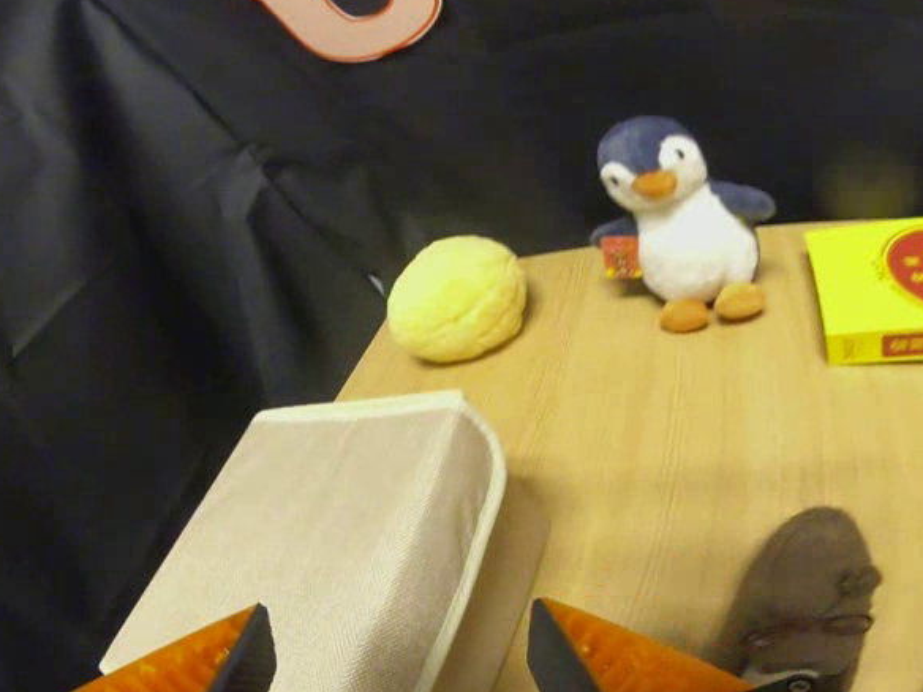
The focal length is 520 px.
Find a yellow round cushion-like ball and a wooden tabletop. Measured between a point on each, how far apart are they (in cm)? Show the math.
Yellow round cushion-like ball: pixel (457, 297), depth ≈ 54.1 cm
Wooden tabletop: pixel (681, 444), depth ≈ 38.6 cm
Offset across the image ≈ 24.1 cm
Depth offset = 54.1 - 38.6 = 15.5 cm
Distance = sqrt(offset across the image^2 + depth offset^2) = sqrt(24.1^2 + 15.5^2) = 28.7 cm
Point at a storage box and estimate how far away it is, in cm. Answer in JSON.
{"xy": [335, 569], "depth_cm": 25.2}
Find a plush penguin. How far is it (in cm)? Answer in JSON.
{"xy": [681, 226], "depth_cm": 40.8}
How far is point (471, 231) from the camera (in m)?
0.90
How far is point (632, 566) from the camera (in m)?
0.33
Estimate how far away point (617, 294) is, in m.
0.56
